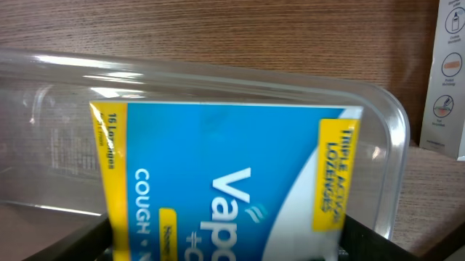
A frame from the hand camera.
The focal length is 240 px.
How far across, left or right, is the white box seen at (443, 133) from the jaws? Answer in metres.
right: 0.140 meters
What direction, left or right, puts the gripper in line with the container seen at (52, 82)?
left
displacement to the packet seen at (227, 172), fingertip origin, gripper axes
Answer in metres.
left: 0.001 meters, then up: 0.031 meters, then back: 0.014 meters
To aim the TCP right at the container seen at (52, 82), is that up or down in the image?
up
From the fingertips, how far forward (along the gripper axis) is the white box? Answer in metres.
~0.068 meters
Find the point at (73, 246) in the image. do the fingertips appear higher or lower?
higher
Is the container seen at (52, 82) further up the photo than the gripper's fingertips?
yes
